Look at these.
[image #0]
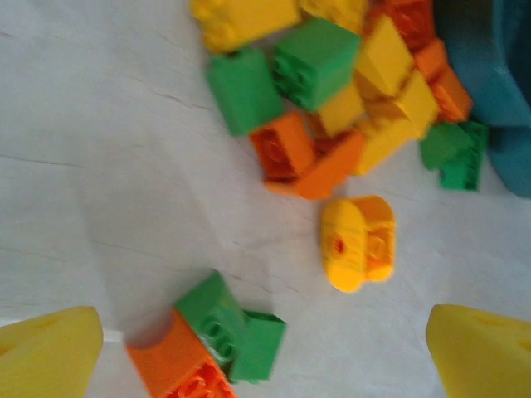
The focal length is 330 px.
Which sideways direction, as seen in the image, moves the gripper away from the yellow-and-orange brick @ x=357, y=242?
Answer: left
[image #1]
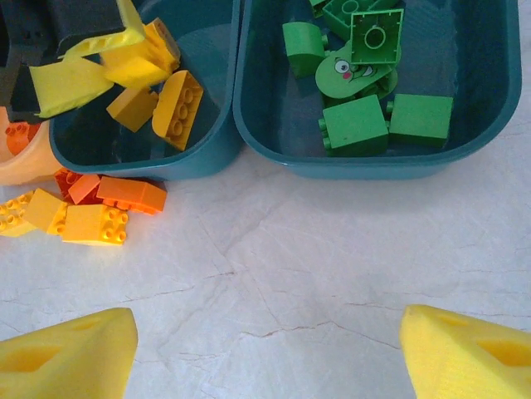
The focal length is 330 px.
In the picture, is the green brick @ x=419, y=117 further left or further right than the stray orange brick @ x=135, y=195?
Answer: right
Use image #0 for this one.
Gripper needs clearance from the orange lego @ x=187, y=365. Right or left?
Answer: right
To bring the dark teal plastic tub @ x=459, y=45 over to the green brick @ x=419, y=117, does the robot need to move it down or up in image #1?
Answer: down
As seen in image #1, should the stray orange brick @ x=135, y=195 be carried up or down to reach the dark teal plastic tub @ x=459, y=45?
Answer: up
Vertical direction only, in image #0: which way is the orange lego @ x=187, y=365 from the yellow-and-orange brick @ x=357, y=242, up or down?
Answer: down
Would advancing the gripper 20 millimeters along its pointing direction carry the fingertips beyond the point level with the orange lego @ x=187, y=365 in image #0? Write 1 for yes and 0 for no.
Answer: 0
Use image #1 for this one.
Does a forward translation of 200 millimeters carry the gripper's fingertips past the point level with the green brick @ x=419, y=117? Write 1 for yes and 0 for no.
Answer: 1
